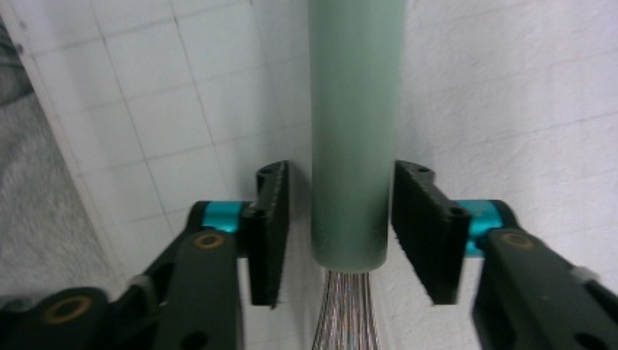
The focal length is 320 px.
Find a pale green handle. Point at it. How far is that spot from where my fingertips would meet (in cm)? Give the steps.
Where the fingertips would meet: pixel (333, 193), depth ≈ 11.2 cm
Pale green handle: pixel (357, 25), depth ≈ 6.8 cm
Forward = object depth - fingertip depth = 6.8 - 11.2 = -4.4 cm
Right of the fingertips ≈ 0.2 cm
Down from the fingertips ≈ -3.8 cm
Distance = √(forward² + right² + down²) = √((-4.4)² + 0.2² + (-3.8)²) = 5.8 cm
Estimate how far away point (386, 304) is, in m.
0.115
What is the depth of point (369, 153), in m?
0.074
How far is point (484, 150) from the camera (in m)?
0.102
